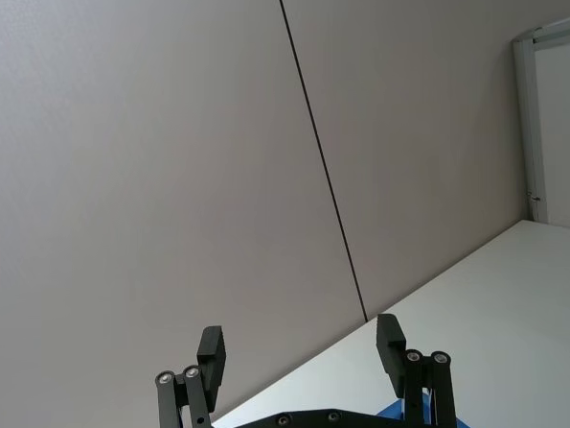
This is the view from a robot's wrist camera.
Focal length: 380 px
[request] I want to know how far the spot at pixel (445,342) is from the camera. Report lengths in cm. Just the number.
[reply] 52.1
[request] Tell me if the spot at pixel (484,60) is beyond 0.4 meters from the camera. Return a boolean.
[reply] True
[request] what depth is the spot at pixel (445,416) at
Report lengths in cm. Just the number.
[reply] 13.4
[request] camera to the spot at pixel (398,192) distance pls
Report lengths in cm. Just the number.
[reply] 59.8
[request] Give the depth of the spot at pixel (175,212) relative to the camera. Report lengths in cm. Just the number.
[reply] 43.7
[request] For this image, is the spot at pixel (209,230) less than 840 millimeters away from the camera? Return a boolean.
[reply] True
